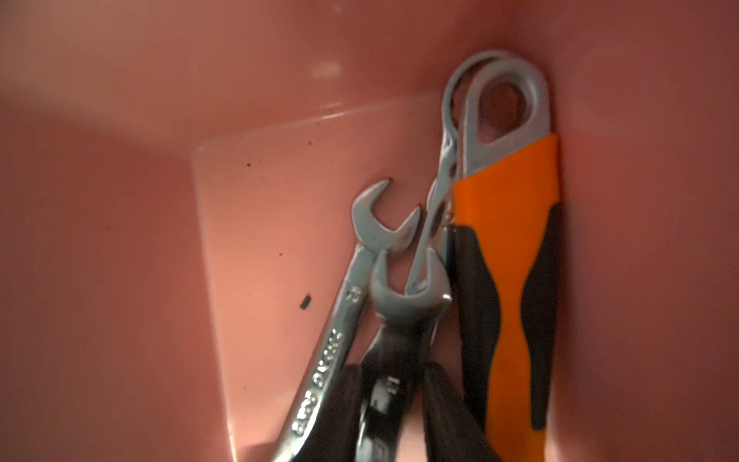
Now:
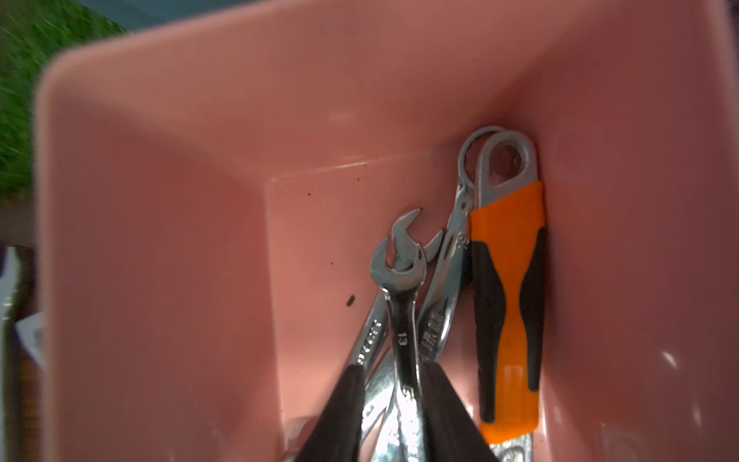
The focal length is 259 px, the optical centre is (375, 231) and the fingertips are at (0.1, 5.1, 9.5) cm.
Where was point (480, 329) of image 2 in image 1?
[467, 347]
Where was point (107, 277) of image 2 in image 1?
out of view
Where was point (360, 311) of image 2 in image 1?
[318, 316]
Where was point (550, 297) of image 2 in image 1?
[565, 304]
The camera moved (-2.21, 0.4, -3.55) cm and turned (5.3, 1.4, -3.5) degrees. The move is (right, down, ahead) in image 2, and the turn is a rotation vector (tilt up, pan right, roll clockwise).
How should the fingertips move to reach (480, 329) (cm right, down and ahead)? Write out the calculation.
Match in image 1: (467, 347)
Lens distortion: small
Without the rotation = (467, 347) rotated by (-5.3, -1.4, 3.5) degrees = (456, 382)
Shift in y = 382 - 329 = 53 px
Pixels from centre = 382 - 231 = 151 px
Depth = (focal length * move down - pixels from centre * move ahead) / shift = (259 * 0.4 - 151 * (-3.55)) / 53 = (103.6 - (-536.05)) / 53 = 639.65 / 53 = 12.1 cm
Right of the camera ~ 4.9 cm
Down from the camera ~ 4.3 cm
From the fingertips = (right, down, depth) - fingertips = (4.9, 4.3, 12.1) - (0.1, 5.1, 9.5) = (4.8, -0.8, 2.6) cm
Between the fingers? no
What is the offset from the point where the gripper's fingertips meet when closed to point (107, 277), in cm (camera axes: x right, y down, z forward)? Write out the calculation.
Match in image 1: out of view, so can't triangulate
Estimated depth ~ 7.9 cm
Right of the camera = (x - centre x) * depth / focal length = (107 - 375) * 7.9 / 259 = -8.2 cm
Down from the camera = (y - centre y) * depth / focal length = (277 - 231) * 7.9 / 259 = 1.4 cm
From the fingertips = (right, down, depth) - fingertips = (-8.2, 1.4, 7.9) - (0.1, 5.1, 9.5) = (-8.3, -3.7, -1.6) cm
Between the fingers? no
